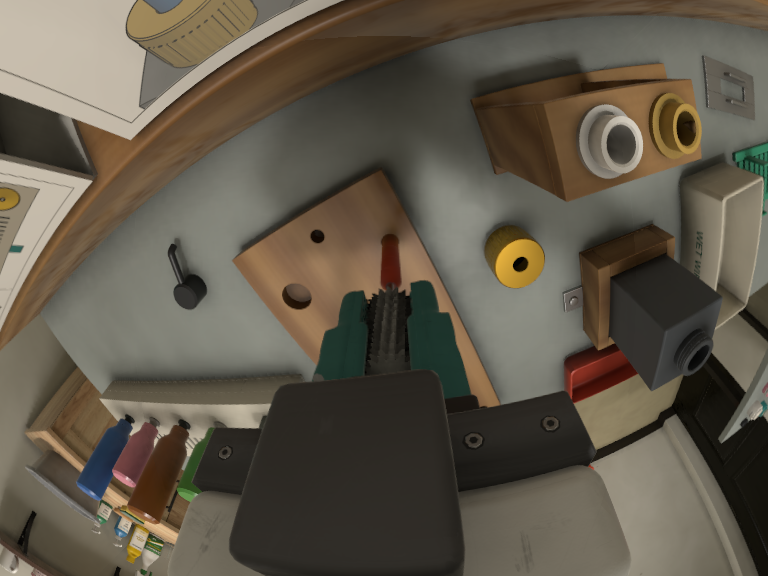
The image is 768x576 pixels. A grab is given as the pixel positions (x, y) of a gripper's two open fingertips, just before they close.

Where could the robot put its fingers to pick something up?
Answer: [[481, 276], [539, 226]]

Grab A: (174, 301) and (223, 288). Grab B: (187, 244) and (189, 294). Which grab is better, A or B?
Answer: A

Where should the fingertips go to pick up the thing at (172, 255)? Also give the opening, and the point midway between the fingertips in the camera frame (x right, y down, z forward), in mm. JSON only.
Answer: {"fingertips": [[166, 234], [207, 309]], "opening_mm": 84, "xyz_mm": [-185, -14, 262]}

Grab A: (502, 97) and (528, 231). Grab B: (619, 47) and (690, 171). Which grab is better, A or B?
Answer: B

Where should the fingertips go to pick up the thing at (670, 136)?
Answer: [[625, 63], [651, 179]]

